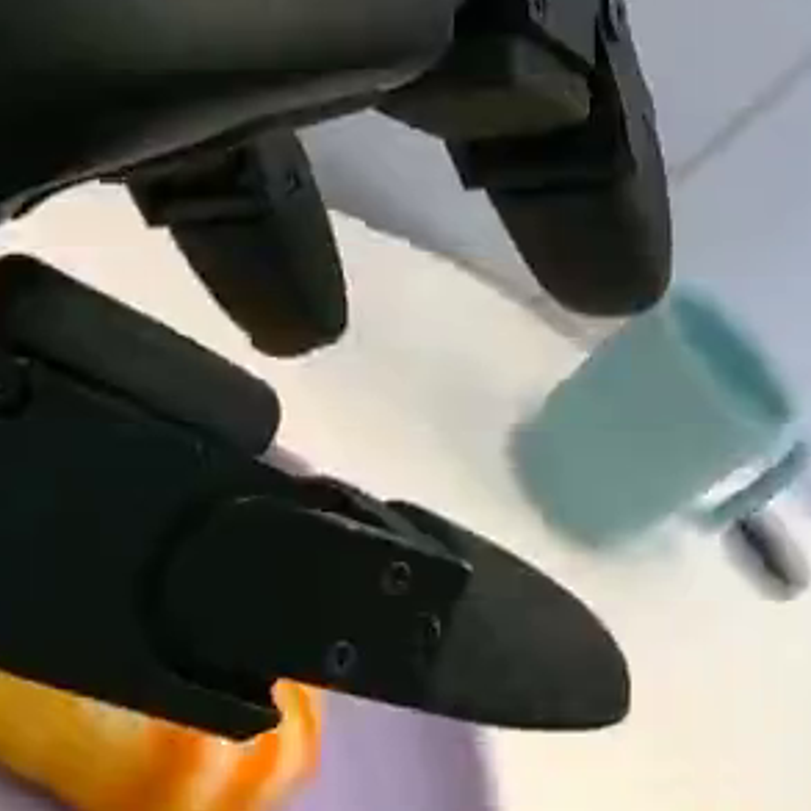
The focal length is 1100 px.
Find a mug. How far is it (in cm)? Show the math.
Pixel: (671, 424)
Endpoints: (543, 516), (771, 364)
Span in the image = √((771 − 543)² + (516 − 364)²) = 274 px
Actual span ≈ 11.3 cm
Depth = focal length × actual span / span in the image = 1100 × 11.3 / 274 = 45.4 cm
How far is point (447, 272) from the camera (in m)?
0.535
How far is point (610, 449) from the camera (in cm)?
43.8
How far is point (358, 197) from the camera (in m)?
0.514
